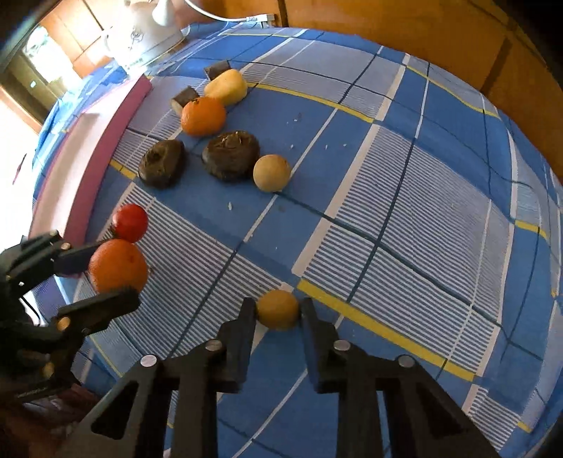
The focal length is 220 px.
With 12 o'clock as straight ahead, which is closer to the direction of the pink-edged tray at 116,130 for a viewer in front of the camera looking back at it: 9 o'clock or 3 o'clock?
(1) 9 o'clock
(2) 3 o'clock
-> 2
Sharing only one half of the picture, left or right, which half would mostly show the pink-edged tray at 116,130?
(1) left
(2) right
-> 1
